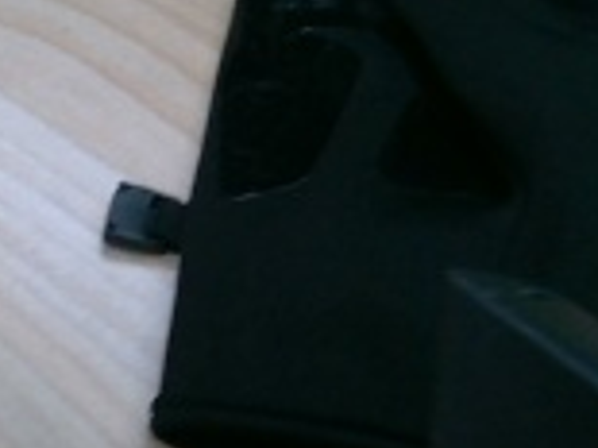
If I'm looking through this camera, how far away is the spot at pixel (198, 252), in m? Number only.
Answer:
0.15
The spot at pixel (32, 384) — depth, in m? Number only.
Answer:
0.14
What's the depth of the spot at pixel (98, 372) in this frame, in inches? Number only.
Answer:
6
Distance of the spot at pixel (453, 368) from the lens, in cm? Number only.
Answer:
10
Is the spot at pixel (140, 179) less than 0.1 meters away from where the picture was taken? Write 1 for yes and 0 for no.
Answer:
0
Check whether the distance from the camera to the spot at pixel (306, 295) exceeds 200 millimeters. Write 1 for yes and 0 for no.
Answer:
0
